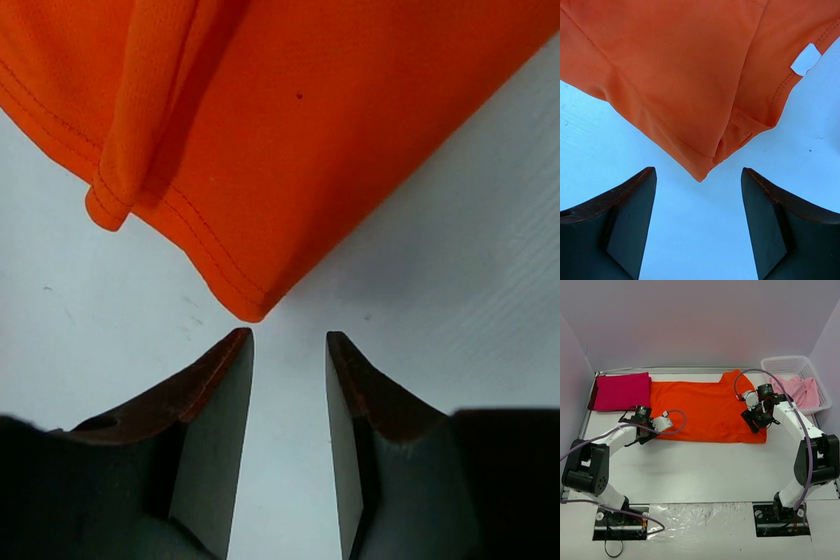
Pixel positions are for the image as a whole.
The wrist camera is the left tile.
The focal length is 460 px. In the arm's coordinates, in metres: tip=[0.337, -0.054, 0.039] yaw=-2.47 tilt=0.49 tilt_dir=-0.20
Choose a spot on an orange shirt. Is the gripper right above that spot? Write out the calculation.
Orange shirt: pixel (322, 116)
Where the gripper would land: (311, 303)
Gap right in the picture ≈ 0.009 m
Gap up in the picture ≈ 0.069 m
Picture right, in the arm's axes = (cos(yaw), sin(yaw)) = (cos(-2.47), sin(-2.47)) = (-0.783, -0.622)
Picture up, in the arm's axes = (-sin(yaw), cos(yaw)) = (0.622, -0.783)
Move = gap right · picture right + gap up · picture up = 0.009 · (-0.783, -0.622) + 0.069 · (0.622, -0.783) = (0.036, -0.060) m
Goal = tip + move = (0.337, -0.054) + (0.036, -0.060) = (0.373, -0.114) m
Distance to move = √(0.036² + (-0.060)²) = 0.070 m
Lined up (within 0.02 m)? 0.070 ≥ 0.02, so no
